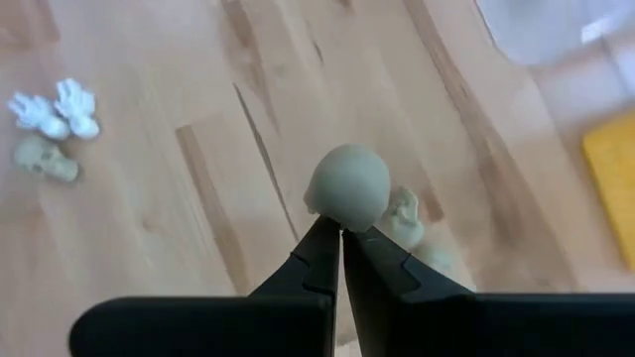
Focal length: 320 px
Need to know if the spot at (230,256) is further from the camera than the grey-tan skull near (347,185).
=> yes
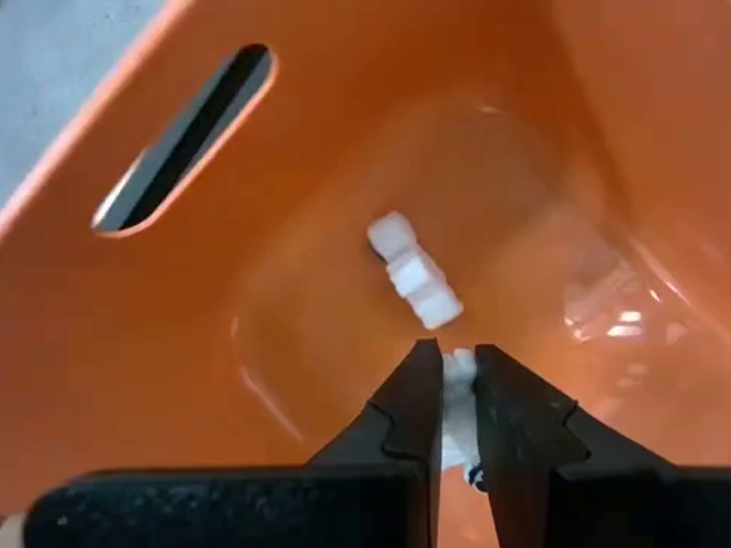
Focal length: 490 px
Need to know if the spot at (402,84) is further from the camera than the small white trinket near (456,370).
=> yes
